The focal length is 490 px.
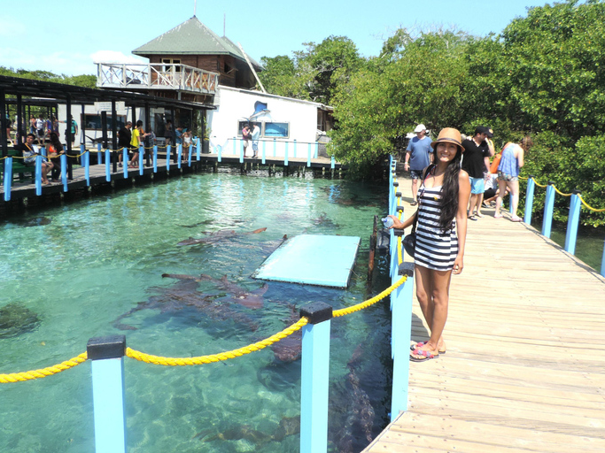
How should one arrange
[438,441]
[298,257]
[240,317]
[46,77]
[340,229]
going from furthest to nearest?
[46,77] > [340,229] > [298,257] > [240,317] > [438,441]

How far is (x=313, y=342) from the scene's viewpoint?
9.07ft

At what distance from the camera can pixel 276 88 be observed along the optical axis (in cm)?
4164

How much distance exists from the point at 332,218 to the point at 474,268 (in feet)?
28.1

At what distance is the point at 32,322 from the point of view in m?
7.19

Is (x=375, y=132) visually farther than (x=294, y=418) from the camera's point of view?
Yes

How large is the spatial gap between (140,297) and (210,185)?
15022 mm

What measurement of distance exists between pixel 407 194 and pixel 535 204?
462 cm

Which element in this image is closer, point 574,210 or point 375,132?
point 574,210

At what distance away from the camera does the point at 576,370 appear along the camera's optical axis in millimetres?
4352

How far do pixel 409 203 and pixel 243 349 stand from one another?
1062 centimetres

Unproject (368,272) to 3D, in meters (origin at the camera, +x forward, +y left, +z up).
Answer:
(8.99, -1.22, -0.85)

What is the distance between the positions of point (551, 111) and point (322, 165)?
12.4 meters

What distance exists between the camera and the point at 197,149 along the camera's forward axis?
2690 centimetres

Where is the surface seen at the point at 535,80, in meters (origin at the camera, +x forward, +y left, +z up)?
(15.45, -7.36, 4.60)

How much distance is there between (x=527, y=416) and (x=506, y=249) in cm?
545

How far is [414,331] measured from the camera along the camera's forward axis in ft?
16.8

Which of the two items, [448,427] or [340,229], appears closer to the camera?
[448,427]

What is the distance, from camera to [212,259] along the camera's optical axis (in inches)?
415

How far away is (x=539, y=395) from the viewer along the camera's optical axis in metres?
3.92

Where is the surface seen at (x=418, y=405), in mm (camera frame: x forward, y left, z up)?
(3750, -889, -1374)

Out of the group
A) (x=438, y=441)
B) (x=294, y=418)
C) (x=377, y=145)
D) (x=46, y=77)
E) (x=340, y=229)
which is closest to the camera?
(x=438, y=441)

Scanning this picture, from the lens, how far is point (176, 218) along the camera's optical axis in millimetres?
14853
